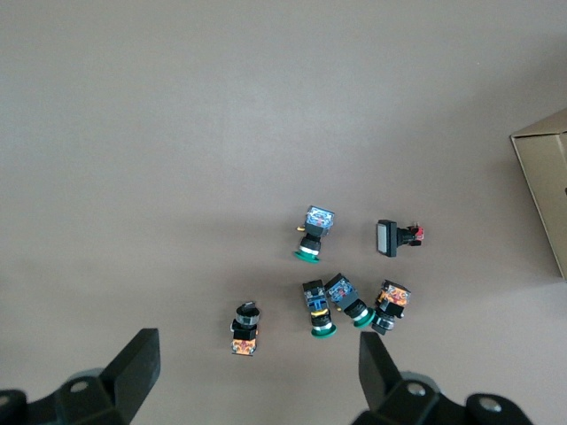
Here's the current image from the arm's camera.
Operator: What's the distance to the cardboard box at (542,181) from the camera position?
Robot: 47.9 centimeters.
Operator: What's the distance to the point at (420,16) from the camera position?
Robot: 47.8 centimeters.
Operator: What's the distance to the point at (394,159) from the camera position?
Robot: 50.4 centimeters.
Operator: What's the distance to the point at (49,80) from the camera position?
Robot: 47.7 centimeters.
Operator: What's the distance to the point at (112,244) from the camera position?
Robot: 51.1 centimeters.
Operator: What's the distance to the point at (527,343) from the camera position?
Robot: 54.8 centimeters.
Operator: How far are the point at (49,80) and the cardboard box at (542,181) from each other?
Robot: 70.9 centimeters.
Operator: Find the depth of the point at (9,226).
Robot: 50.4 centimeters.
